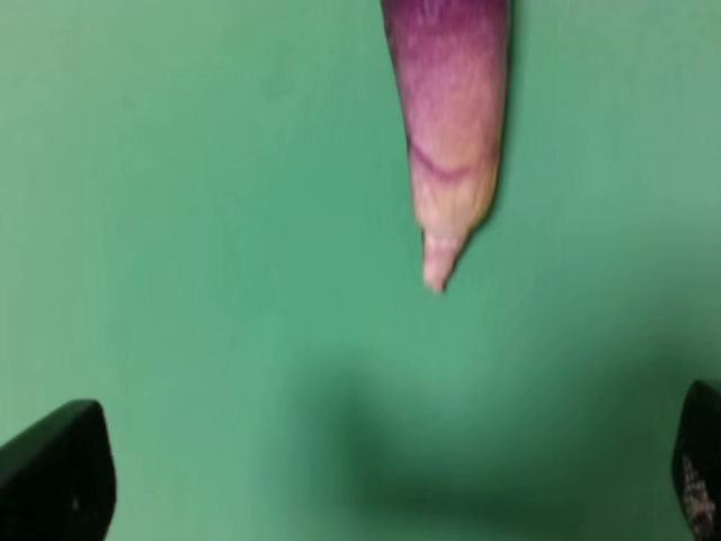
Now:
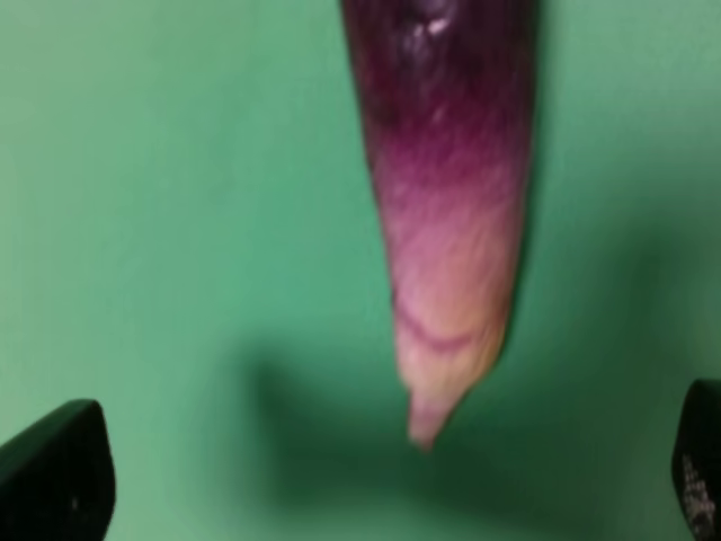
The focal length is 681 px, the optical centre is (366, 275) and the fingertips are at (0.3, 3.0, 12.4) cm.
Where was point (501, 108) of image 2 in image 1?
out of view
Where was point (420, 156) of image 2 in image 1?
[426, 11]
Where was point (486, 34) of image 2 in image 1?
out of view
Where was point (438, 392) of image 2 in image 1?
[446, 224]
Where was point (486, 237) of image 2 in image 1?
[477, 78]
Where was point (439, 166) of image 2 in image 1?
[440, 17]
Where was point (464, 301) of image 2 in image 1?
[463, 134]
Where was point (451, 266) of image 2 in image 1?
[452, 103]
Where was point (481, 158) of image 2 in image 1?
[471, 11]
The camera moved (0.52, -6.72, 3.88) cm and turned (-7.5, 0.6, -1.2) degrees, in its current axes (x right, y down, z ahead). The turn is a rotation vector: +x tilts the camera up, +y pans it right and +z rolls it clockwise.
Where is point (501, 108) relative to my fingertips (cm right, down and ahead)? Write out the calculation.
In image 1: out of view, so can't triangulate
Estimated depth ≈ 12.5 cm
Right of the camera = (x - centre x) · depth / focal length = (501 - 366) · 12.5 / 681 = 2.5 cm
Down from the camera = (y - centre y) · depth / focal length = (108 - 275) · 12.5 / 681 = -3.1 cm
Offset = (right, down, depth) - fingertips = (2.5, -3.1, 12.5) - (0.3, 3.0, 12.4) = (2.2, -6.1, 0.1) cm
Between the fingers? no
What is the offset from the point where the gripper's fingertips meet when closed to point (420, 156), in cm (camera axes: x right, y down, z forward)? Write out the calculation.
In image 1: (426, 11)
Lens distortion: small
With the camera's turn undone = (426, 11) rotated by (7.5, -0.6, 1.2) degrees = (429, -96)
Parallax in y = -96 - 156 = -252 px
Pixels from centre = -96 - 275 = -371 px
Depth = (focal length · move down - pixels from centre · move ahead) / parallax = (681 · (-6.72) - (-371) · 3.88) / (-252) = (-4576.32 - (-1439.48)) / (-252) = -3136.84 / (-252) = 12.4 cm
Right of the camera = (x - centre x) · depth / focal length = (420 - 366) · 12.4 / 681 = 1.0 cm
Down from the camera = (y - centre y) · depth / focal length = (156 - 275) · 12.4 / 681 = -2.2 cm
Offset = (right, down, depth) - fingertips = (1.0, -2.2, 12.4) - (0.3, 3.0, 12.4) = (0.7, -5.2, 0.0) cm
Between the fingers? no
